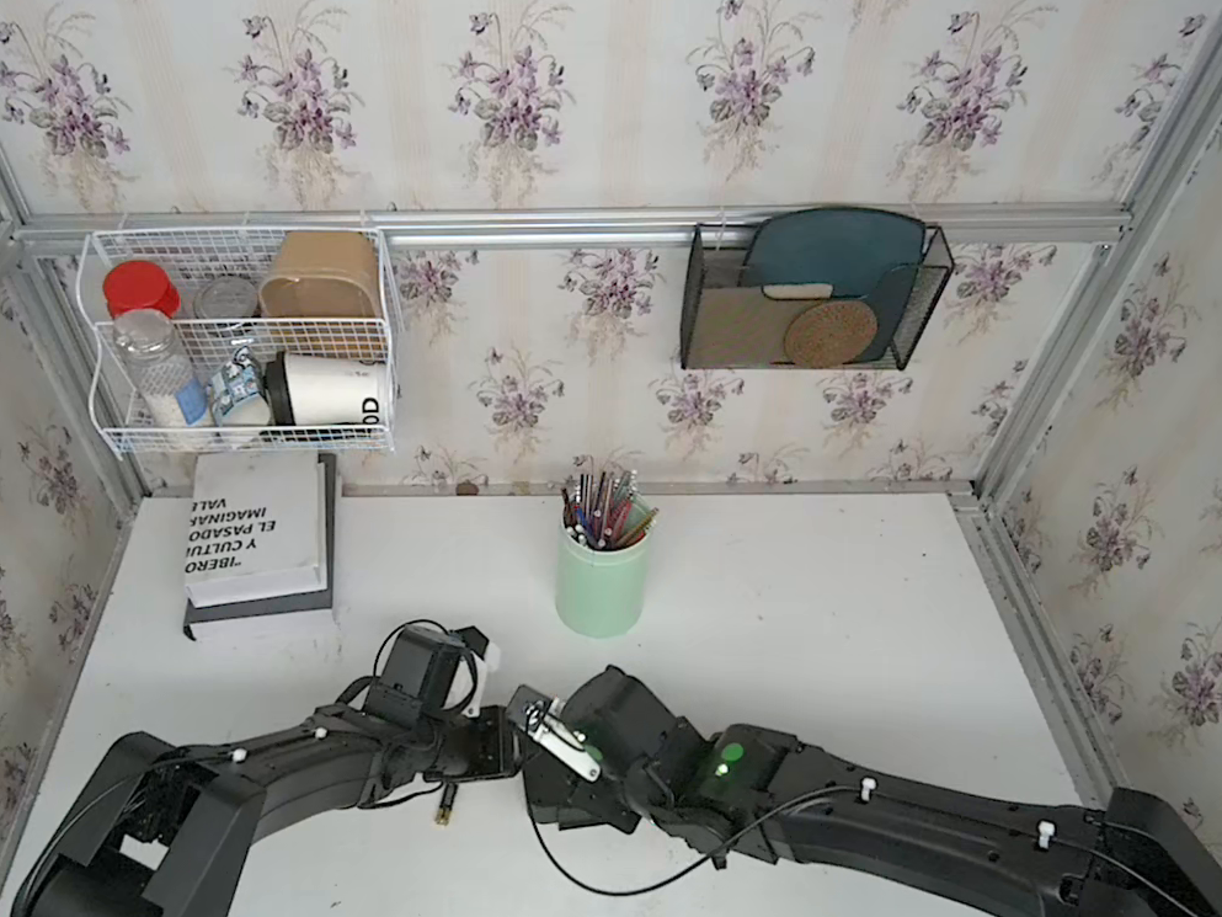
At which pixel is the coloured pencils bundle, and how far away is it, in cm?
(602, 511), 101.6 cm
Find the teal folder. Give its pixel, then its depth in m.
(866, 256), 0.960 m
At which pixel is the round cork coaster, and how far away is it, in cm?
(830, 334), 99.2 cm
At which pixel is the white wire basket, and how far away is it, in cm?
(239, 340), 95.4 cm
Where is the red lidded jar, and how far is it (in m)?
(129, 283), 0.939 m
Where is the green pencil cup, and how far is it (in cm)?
(603, 591), 106.5 cm
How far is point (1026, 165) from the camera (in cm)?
93.7
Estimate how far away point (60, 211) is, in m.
0.966
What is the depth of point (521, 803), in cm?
92.1
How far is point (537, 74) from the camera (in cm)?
88.0
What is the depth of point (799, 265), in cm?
94.4
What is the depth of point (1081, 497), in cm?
108.4
